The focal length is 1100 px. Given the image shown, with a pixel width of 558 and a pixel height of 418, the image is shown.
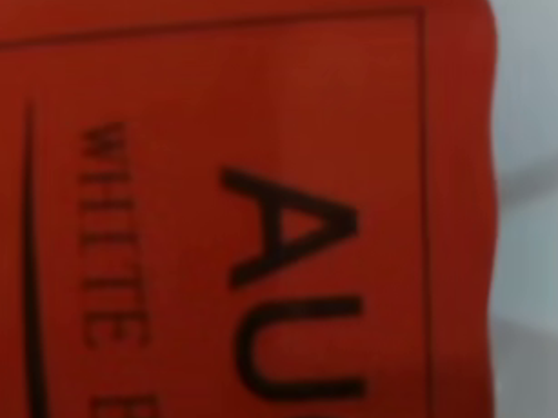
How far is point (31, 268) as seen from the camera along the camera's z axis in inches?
3.95

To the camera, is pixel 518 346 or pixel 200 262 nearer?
pixel 200 262

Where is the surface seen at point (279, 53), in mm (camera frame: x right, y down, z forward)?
(0, -14, 98)

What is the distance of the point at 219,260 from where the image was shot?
0.102 metres

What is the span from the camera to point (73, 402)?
10.4cm

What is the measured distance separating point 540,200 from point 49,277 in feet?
0.293

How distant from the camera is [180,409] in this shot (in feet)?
0.346

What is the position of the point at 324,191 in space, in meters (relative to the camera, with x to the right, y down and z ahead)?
(0.004, -0.002, 0.101)

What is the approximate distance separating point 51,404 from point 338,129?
0.037 meters

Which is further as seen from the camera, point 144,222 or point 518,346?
point 518,346

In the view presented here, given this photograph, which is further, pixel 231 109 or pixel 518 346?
pixel 518 346

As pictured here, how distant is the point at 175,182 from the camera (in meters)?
0.100

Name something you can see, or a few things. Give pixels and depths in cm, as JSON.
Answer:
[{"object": "eraser", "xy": [200, 264], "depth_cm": 10.2}]

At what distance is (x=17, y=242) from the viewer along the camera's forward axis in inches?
3.92

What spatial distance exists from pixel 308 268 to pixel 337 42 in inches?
0.82

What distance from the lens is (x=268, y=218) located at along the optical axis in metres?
0.101

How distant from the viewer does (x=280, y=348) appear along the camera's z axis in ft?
0.344
